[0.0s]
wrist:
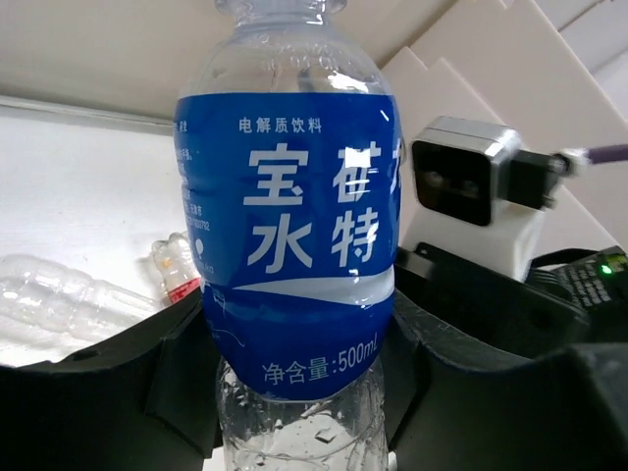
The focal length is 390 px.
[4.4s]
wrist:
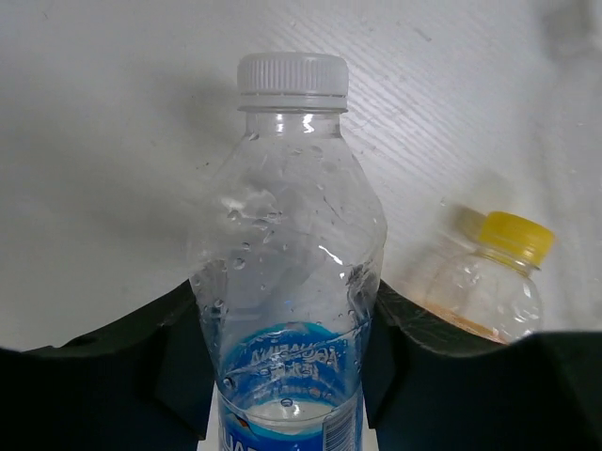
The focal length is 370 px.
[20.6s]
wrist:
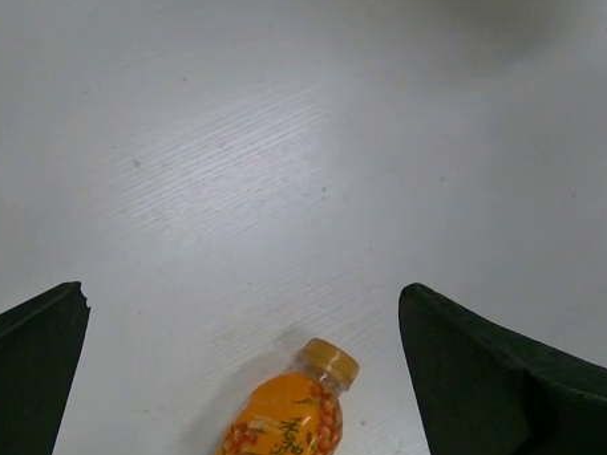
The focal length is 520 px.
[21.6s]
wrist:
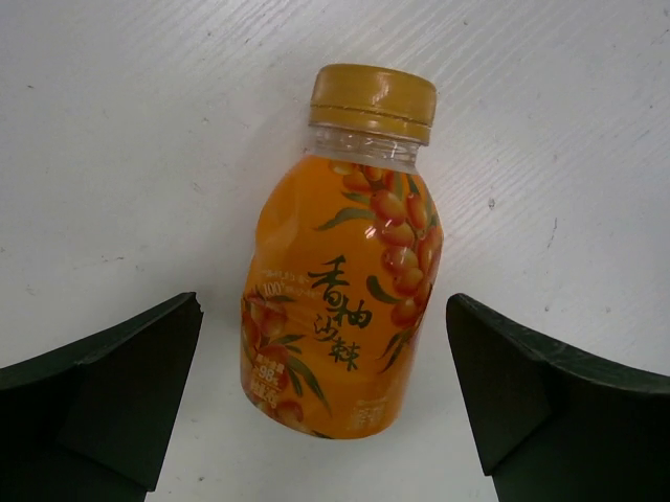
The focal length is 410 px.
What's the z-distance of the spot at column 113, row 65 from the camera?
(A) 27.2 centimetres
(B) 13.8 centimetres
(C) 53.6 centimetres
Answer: B
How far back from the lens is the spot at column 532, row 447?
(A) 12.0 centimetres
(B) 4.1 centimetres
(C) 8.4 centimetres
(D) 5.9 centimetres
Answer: C
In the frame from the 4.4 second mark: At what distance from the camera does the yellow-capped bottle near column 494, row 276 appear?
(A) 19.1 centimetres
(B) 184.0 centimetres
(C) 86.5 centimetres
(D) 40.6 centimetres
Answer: A
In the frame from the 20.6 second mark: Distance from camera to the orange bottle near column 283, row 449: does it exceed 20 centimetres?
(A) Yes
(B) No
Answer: A
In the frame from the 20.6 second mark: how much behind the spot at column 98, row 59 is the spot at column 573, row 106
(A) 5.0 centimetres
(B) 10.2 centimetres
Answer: B
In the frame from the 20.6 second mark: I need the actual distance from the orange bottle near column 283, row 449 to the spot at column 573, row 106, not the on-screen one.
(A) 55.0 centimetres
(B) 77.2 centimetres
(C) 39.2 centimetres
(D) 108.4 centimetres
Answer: C
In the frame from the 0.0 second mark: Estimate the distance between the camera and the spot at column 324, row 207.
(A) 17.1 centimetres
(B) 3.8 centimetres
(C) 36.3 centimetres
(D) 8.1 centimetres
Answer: D
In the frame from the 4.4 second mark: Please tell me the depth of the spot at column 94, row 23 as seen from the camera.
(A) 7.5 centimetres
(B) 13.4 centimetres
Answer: B
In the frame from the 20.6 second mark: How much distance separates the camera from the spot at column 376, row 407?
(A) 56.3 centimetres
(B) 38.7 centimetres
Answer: B
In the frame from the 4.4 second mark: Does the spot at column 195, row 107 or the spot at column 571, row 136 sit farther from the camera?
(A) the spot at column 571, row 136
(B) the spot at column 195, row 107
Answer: A
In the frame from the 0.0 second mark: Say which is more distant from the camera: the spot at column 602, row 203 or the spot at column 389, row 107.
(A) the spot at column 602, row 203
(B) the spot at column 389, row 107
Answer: A
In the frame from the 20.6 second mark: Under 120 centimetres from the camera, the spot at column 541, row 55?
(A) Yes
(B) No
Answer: A
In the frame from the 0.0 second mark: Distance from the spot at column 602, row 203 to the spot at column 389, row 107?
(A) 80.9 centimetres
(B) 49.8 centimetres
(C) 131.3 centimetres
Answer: A
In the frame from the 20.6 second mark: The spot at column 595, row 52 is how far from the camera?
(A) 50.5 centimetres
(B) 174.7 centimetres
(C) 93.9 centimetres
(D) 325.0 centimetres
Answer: A
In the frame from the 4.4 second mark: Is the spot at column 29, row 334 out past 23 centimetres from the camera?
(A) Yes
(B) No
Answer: B
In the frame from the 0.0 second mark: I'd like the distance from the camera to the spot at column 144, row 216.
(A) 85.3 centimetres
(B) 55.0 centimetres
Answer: B
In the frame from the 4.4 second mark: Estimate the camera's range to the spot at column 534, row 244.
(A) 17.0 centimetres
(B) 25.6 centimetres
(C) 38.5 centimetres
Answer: A
